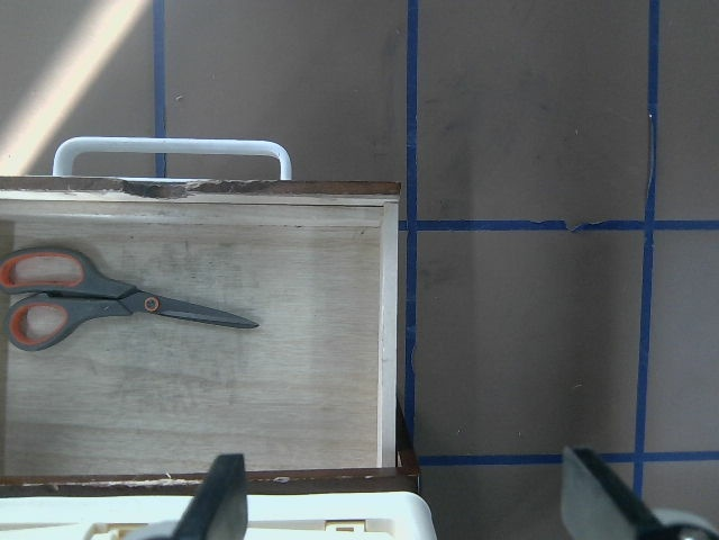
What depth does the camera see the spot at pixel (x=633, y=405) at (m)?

0.526 m

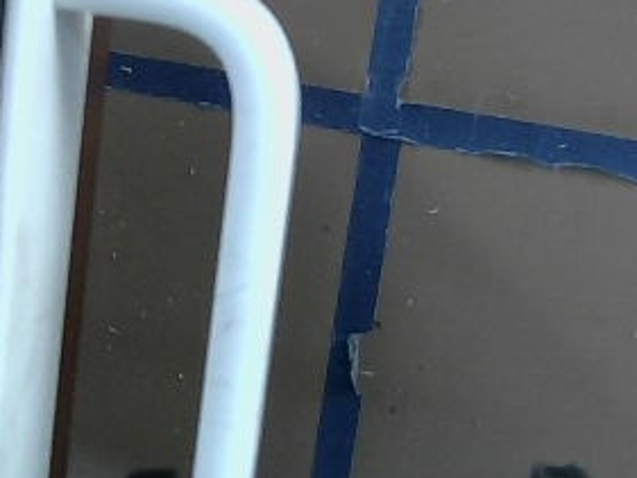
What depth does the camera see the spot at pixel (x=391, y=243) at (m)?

0.260 m

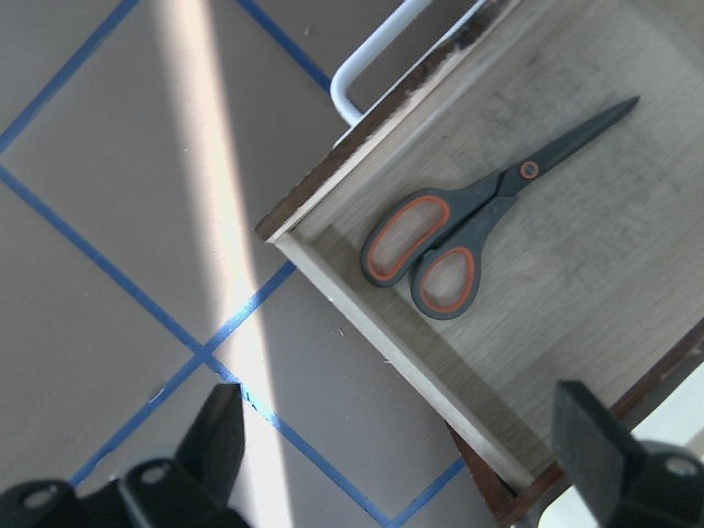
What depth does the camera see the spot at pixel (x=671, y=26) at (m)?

0.308 m

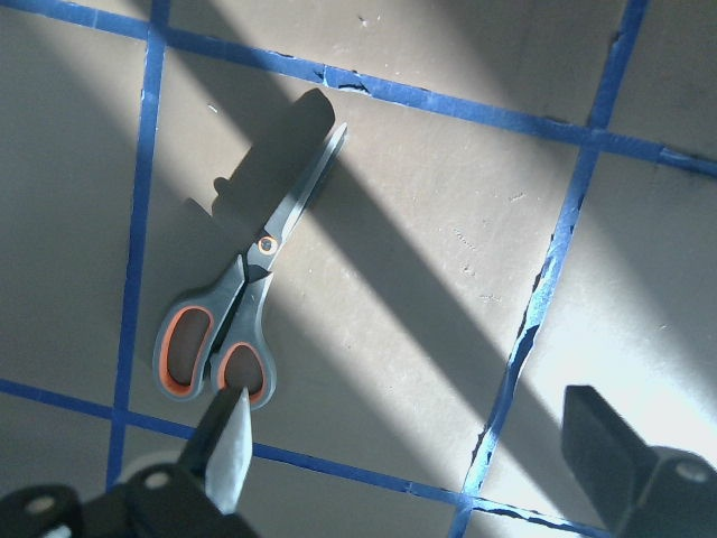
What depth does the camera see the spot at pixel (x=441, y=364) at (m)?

0.314 m

